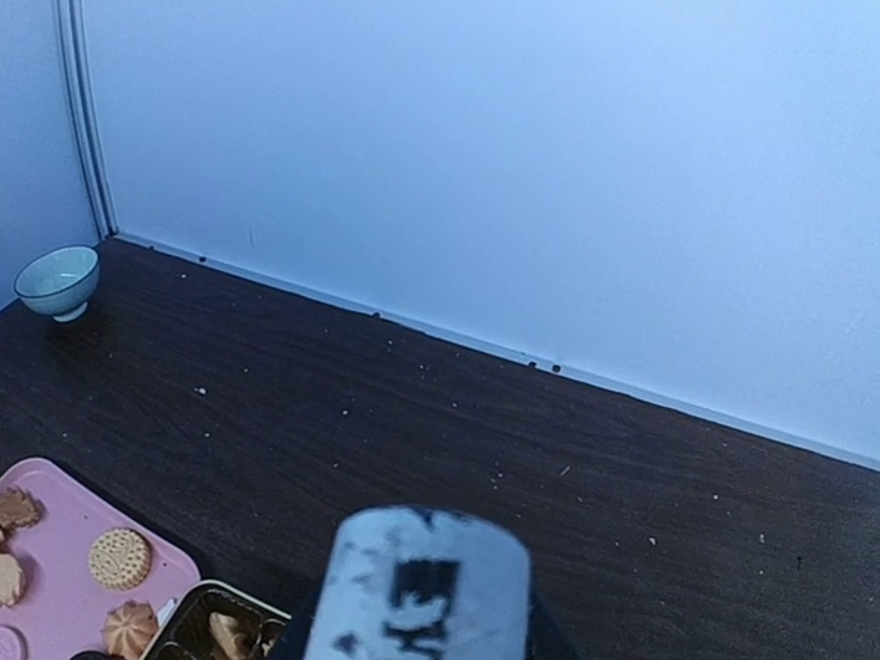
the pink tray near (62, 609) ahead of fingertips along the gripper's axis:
9 centimetres.
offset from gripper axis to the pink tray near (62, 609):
25 centimetres to the left, 19 centimetres down.
